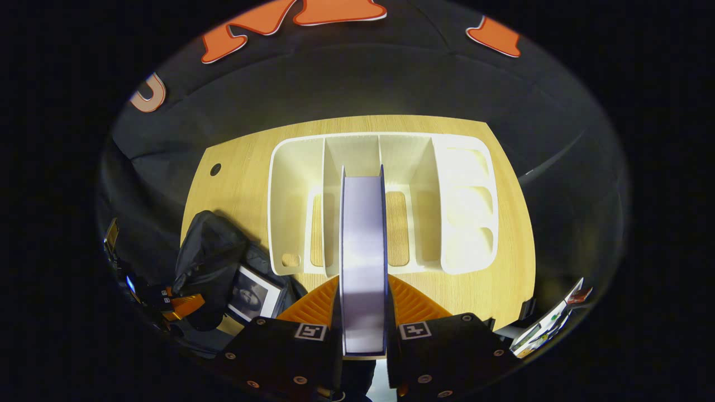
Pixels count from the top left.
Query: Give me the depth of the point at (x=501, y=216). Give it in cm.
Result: The point at (x=501, y=216) is at a depth of 34.6 centimeters.
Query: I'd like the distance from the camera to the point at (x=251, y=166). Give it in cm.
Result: The depth of the point at (x=251, y=166) is 45.9 centimeters.
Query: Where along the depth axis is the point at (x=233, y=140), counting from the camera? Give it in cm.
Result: The distance from the camera to the point at (x=233, y=140) is 51.3 centimeters.
